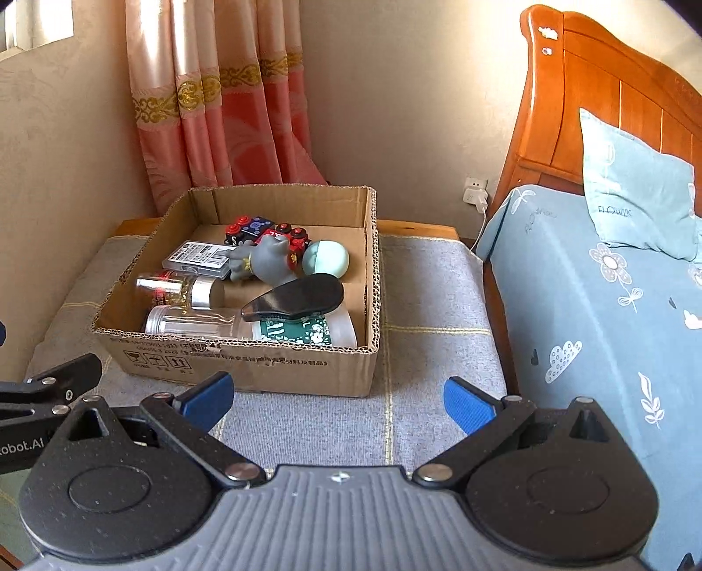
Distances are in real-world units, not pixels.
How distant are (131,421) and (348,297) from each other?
27.9 centimetres

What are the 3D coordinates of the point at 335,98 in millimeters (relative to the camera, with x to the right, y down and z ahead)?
(-11, -643, 891)

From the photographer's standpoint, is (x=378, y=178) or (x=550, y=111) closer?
(x=550, y=111)

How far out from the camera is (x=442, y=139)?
3.179 feet

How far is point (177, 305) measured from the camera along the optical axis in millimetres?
285

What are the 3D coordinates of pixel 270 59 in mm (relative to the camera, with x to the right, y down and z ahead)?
(-153, -532, 564)

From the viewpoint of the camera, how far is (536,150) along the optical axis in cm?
76.4

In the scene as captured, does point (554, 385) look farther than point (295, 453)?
Yes

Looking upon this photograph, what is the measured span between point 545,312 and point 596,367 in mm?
224

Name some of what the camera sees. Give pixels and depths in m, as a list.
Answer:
- grey mat [434,299]: 0.368 m
- flat silver pack [197,257]: 0.347 m
- grey zombie toy [267,259]: 0.310 m
- black brush [298,296]: 0.269 m
- green label [263,327]: 0.265 m
- cardboard box [246,364]: 0.243 m

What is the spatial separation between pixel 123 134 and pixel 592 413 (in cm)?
66.7

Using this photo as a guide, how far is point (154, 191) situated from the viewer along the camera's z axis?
54.7 centimetres

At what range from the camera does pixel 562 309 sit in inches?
23.69

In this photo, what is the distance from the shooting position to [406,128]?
37.62 inches

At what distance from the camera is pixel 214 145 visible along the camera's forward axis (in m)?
0.512

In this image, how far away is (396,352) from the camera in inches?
12.53

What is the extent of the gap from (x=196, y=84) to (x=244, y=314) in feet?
1.325

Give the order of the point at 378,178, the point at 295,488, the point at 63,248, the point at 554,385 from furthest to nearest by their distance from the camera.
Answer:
the point at 378,178
the point at 554,385
the point at 63,248
the point at 295,488
